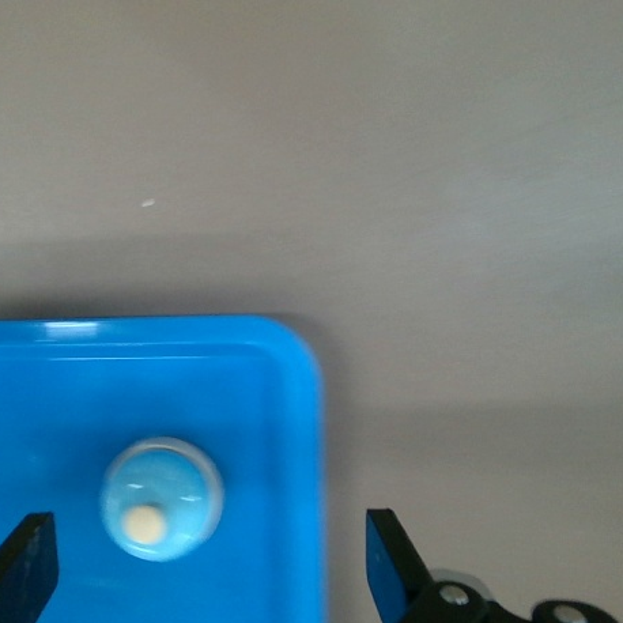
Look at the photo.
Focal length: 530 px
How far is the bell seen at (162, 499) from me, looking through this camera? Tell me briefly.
Looking through the camera, the bell seen at (162, 499) is about 26.7 cm away.

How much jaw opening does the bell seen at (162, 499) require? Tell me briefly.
The span of the bell seen at (162, 499) from edge to edge is 6.6 cm.

